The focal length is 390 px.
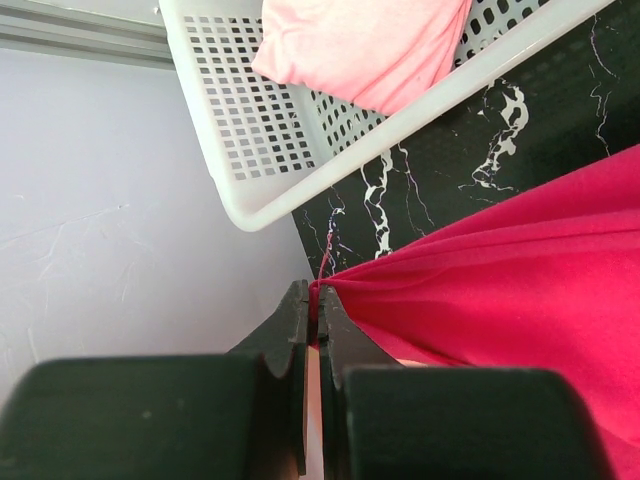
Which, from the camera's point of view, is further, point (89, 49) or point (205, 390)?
point (89, 49)

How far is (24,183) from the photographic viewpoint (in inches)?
12.56

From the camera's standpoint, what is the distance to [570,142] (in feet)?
0.753

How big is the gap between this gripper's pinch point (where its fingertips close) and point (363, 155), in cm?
9.6

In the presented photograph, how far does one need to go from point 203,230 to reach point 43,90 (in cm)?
18.8

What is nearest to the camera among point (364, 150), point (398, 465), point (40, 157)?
point (398, 465)

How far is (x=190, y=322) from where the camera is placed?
370 millimetres

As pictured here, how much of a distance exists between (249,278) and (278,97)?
7.36 inches

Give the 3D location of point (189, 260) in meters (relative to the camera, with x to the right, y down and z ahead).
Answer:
(-0.132, 0.017, 0.388)

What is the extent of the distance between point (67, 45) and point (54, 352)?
28.2cm

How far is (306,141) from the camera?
36.8 cm

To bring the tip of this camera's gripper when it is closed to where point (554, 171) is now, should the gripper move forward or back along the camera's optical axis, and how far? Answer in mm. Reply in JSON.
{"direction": "forward", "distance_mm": 90}

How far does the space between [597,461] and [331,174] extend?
21.2 cm

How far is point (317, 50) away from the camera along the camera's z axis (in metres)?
0.313

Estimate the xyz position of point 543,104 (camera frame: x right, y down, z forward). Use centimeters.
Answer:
(13.6, -8.5, 23.6)

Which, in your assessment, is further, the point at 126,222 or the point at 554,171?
the point at 126,222

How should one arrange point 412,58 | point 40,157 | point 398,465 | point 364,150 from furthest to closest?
point 40,157, point 412,58, point 364,150, point 398,465

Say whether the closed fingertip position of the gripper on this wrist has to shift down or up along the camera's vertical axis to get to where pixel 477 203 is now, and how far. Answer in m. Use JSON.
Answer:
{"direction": "up", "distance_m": 0.048}

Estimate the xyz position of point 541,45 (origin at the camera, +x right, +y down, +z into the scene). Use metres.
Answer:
(0.084, -0.075, 0.146)

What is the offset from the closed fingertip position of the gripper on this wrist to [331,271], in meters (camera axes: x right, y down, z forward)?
(0.012, 0.009, 0.253)

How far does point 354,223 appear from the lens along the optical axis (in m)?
0.366

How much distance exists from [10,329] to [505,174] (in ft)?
1.224

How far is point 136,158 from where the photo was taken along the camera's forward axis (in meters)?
0.385

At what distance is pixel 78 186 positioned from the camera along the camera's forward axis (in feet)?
1.130

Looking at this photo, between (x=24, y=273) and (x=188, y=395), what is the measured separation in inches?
13.78

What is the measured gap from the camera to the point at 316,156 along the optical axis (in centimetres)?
36.8

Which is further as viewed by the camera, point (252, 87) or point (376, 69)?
point (252, 87)
